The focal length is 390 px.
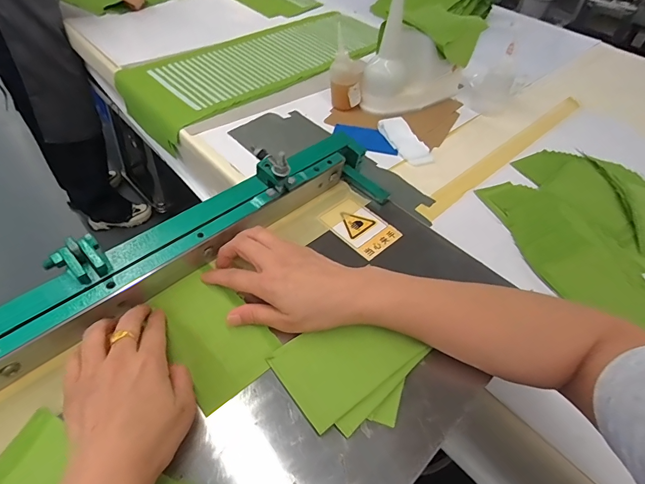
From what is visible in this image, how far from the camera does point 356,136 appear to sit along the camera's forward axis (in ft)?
2.682

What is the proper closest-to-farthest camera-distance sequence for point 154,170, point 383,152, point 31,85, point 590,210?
point 590,210 < point 383,152 < point 31,85 < point 154,170

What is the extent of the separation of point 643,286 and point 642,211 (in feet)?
0.554

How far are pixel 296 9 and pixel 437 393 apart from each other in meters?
1.382

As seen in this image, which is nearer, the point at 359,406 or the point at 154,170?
the point at 359,406

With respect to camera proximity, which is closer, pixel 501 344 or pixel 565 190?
pixel 501 344

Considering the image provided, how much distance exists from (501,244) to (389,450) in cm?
44.8

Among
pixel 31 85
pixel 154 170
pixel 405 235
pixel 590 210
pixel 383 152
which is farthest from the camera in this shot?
pixel 154 170

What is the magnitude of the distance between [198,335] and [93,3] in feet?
4.270

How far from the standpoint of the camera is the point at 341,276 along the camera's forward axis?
340 millimetres

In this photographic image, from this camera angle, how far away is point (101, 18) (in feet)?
3.585

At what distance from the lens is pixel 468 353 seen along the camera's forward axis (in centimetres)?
33.7

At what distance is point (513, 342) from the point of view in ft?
1.052

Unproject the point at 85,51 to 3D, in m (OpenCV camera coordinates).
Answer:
(-0.626, -0.504, 1.000)

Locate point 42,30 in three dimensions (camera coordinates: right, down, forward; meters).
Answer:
(-0.764, -0.577, 1.029)

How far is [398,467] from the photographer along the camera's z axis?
300mm

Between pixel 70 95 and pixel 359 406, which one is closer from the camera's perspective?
pixel 359 406

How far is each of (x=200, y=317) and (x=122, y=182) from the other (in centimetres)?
167.3

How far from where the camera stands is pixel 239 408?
317 mm

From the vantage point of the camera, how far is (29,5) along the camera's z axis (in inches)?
38.44

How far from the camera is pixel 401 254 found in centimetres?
43.6

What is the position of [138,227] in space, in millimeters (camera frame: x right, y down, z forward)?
(-798, -61, 1643)

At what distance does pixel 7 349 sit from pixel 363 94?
2.577ft
